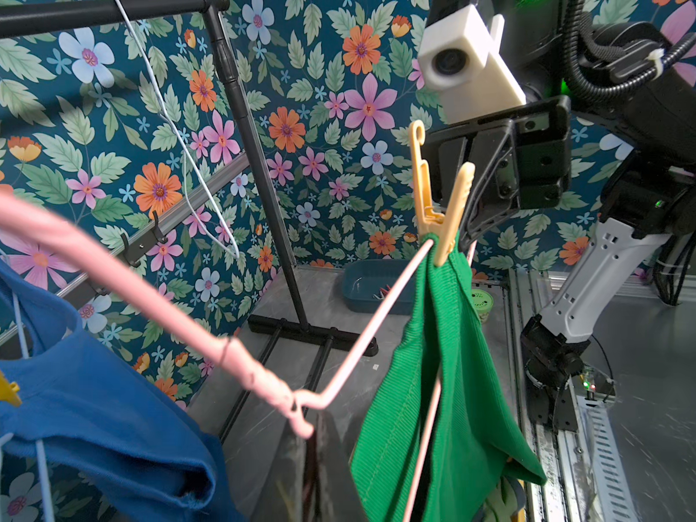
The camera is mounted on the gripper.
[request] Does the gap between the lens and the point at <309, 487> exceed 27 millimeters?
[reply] yes
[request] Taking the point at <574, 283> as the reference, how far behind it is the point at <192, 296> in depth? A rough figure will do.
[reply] 209 millimeters
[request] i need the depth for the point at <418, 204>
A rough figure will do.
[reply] 194 millimeters
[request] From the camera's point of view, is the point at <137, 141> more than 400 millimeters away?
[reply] yes
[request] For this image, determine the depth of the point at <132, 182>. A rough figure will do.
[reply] 560 millimeters
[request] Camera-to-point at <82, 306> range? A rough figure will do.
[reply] 480 millimeters
